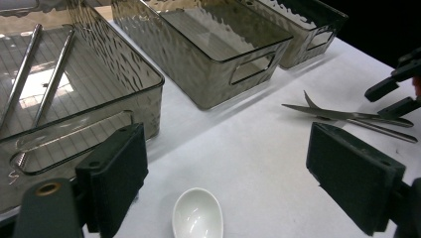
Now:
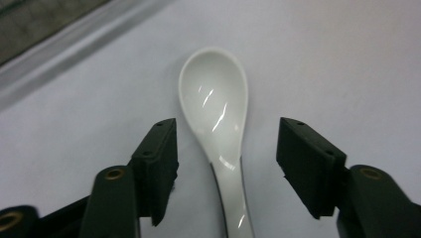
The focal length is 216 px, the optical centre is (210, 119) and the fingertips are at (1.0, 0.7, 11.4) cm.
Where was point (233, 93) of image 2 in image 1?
[213, 222]
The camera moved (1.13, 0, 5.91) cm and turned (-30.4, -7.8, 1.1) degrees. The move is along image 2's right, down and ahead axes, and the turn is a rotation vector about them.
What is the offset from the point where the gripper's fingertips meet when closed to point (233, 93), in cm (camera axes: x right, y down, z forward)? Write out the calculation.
Match in image 1: (213, 222)
Lens distortion: small
With the camera's turn undone = (213, 222) rotated by (30.4, 7.8, -1.1) degrees = (242, 100)
Shift in x = 242 - 233 = 9 px, too small to triangulate
Estimated depth ≈ 13.9 cm
Right of the camera = (x - centre x) · depth / focal length = (233 - 210) · 13.9 / 216 = 1.5 cm
Down from the camera = (y - centre y) · depth / focal length = (93 - 119) · 13.9 / 216 = -1.7 cm
Offset = (right, down, depth) - fingertips = (1.5, -1.7, 13.9) - (1.0, 0.7, 11.4) = (0.5, -2.4, 2.5) cm
Between the fingers? no
